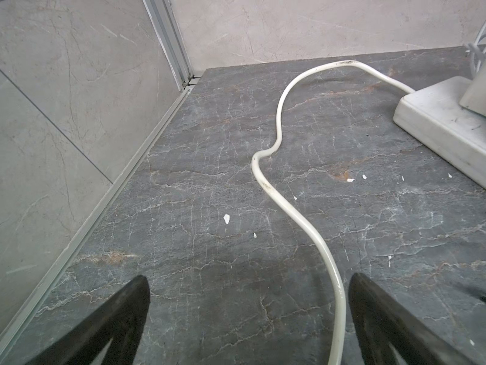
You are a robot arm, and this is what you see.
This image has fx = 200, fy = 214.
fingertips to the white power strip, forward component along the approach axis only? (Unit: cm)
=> 12.0
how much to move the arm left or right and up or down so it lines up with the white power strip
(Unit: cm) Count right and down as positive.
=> 19.2, -3.6
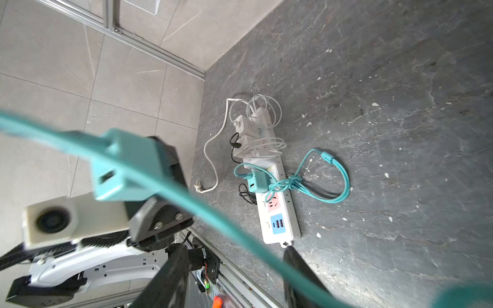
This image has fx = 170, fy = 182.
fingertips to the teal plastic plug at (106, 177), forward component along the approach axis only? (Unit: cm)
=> 2.8
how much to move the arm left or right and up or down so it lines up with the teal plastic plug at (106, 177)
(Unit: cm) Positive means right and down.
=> -7.8, -2.8
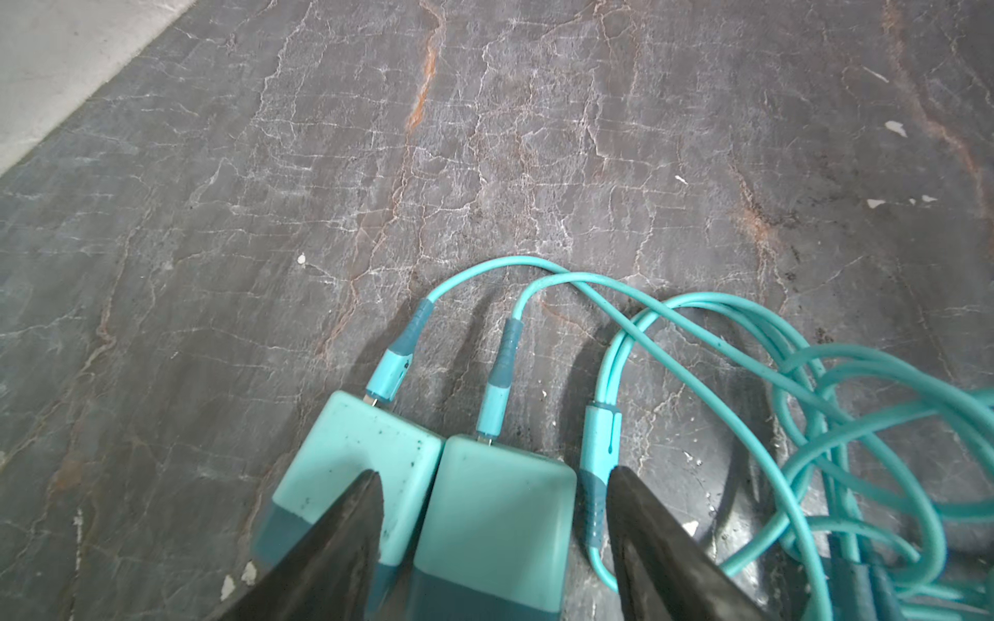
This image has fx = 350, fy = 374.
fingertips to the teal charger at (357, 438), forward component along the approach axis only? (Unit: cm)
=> 1.4
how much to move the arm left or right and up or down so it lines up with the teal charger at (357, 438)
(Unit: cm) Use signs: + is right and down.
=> -4.1, -0.5
